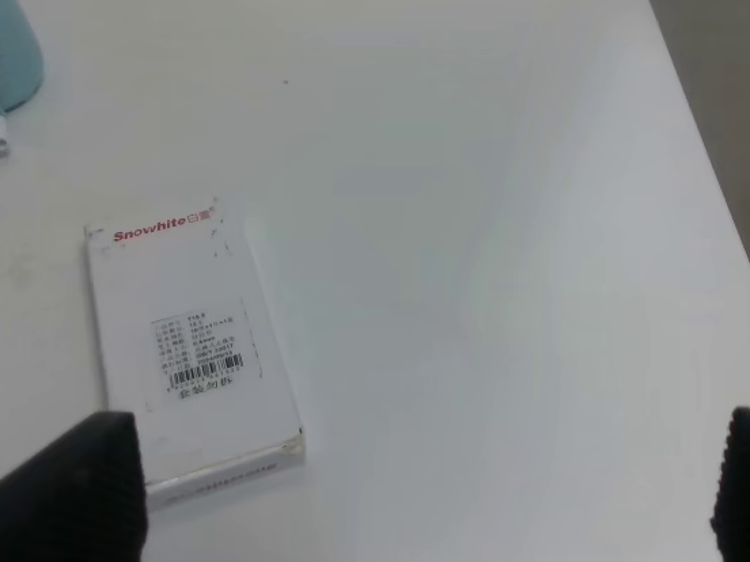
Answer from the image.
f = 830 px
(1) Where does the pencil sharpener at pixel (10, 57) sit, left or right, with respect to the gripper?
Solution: Left.
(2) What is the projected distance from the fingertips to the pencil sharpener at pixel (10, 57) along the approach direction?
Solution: The pencil sharpener at pixel (10, 57) is 38.2cm ahead.
